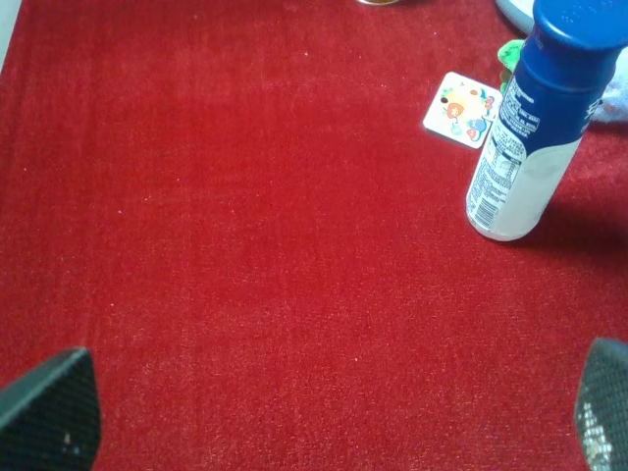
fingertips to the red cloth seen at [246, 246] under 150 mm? No.
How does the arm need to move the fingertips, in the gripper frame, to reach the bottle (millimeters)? 112 mm right, 4 mm up and 218 mm forward from the fingertips.
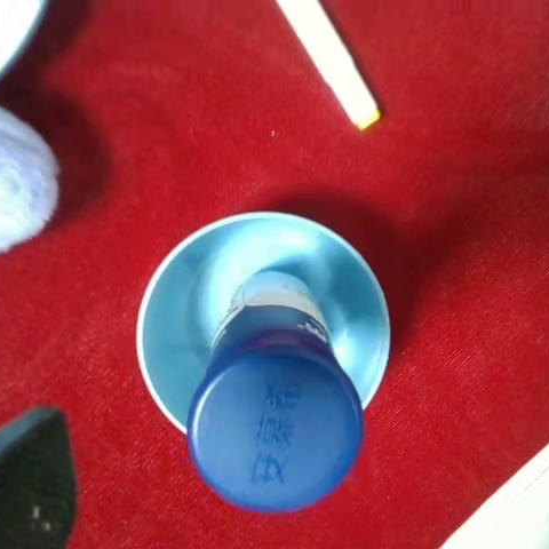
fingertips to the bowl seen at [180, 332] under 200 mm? No.
